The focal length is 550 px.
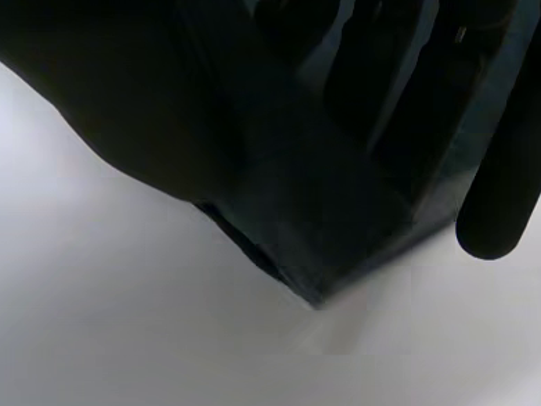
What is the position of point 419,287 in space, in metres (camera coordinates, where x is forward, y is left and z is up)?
(0.239, -0.067, -0.038)

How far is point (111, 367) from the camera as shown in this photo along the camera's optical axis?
0.213m

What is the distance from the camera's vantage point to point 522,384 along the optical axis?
0.230 m

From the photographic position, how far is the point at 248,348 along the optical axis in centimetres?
22.0

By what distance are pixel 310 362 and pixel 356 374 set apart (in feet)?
0.066

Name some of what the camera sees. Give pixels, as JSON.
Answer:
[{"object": "dark cloth", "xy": [323, 245]}]

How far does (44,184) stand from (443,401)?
0.621 ft

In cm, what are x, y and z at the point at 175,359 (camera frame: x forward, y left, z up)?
(21.6, 3.8, -6.2)

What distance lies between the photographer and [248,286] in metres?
0.228

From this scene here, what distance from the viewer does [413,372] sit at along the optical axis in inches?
8.88

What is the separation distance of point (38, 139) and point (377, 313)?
0.160m

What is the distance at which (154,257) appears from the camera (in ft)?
0.744

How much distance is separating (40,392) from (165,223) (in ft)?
0.261

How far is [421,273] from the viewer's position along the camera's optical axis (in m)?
0.240

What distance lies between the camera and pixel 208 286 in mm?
226
